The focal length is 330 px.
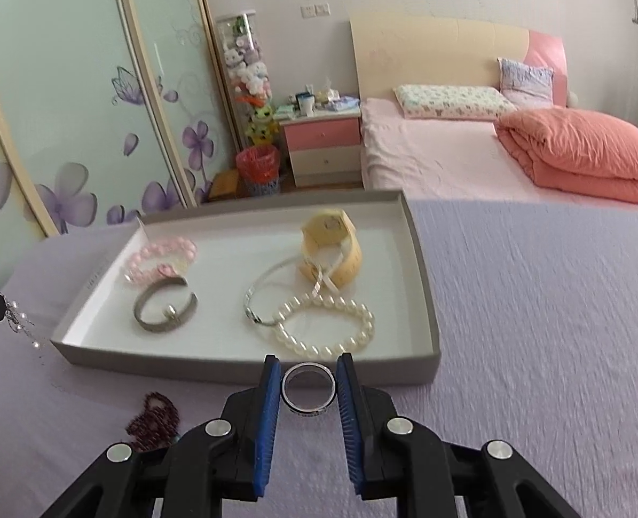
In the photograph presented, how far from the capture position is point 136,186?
47.16 inches

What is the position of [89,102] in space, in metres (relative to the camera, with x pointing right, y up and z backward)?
(-0.820, 0.590, -0.880)

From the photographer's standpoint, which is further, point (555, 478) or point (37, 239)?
point (37, 239)

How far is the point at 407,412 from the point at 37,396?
0.337 m

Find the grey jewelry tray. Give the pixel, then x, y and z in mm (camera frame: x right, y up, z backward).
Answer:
(422, 277), at (78, -13, -241)

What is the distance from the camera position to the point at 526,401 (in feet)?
0.566

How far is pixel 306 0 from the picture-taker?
5.204 ft

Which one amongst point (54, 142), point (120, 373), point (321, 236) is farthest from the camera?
point (54, 142)

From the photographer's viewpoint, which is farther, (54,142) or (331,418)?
(54,142)

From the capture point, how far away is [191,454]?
0.194 feet

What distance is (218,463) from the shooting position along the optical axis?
62 mm

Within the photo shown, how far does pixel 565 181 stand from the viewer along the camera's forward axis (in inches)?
35.38

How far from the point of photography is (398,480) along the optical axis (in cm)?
5.8

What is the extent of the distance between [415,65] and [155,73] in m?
1.478

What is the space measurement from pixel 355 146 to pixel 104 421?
1.875 meters

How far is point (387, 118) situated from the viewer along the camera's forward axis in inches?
62.69

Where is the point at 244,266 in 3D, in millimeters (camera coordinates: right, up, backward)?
(-73, -7, -317)

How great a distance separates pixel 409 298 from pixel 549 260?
163 mm

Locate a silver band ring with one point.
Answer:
(308,388)
